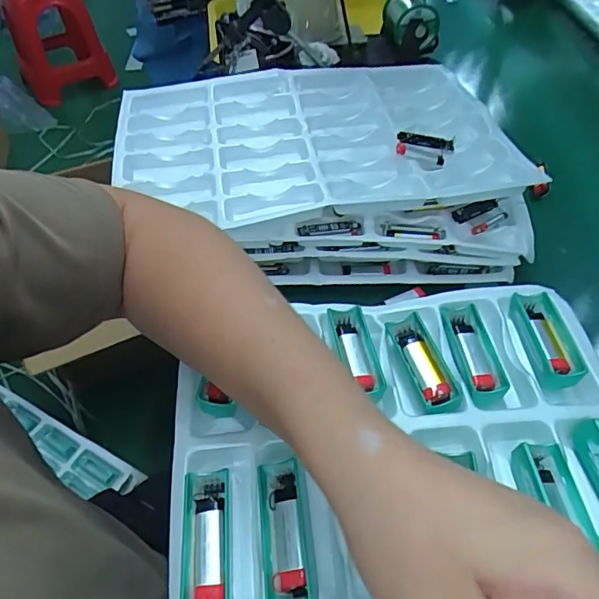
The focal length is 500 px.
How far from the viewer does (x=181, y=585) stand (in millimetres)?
283

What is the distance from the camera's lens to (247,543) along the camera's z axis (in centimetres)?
31.2

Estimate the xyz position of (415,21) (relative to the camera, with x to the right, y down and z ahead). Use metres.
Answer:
(0.171, -0.410, 0.737)

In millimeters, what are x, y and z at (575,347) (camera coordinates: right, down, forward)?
(204, 36, 368)

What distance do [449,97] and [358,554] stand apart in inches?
24.61

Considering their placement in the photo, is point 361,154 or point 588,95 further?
point 588,95

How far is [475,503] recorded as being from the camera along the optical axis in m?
0.18

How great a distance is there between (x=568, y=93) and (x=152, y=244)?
3.506ft

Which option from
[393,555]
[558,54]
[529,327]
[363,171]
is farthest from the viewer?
[558,54]

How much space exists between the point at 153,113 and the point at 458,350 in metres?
0.52

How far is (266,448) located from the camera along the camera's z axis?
0.34 meters

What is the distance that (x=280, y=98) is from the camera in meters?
0.68

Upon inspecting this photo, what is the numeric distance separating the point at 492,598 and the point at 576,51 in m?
1.29

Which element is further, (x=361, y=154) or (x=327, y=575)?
(x=361, y=154)

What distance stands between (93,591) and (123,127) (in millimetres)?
547

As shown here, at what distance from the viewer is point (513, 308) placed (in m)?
0.41

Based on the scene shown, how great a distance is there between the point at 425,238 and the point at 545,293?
15.8cm

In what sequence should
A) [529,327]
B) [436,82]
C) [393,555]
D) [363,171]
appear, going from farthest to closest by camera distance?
[436,82] → [363,171] → [529,327] → [393,555]

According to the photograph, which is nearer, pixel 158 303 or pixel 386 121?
pixel 158 303

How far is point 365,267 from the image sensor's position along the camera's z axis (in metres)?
0.57

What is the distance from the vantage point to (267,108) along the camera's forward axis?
670 millimetres

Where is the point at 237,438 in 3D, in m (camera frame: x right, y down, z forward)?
(-0.041, 0.094, 0.336)

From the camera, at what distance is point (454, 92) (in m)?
0.67
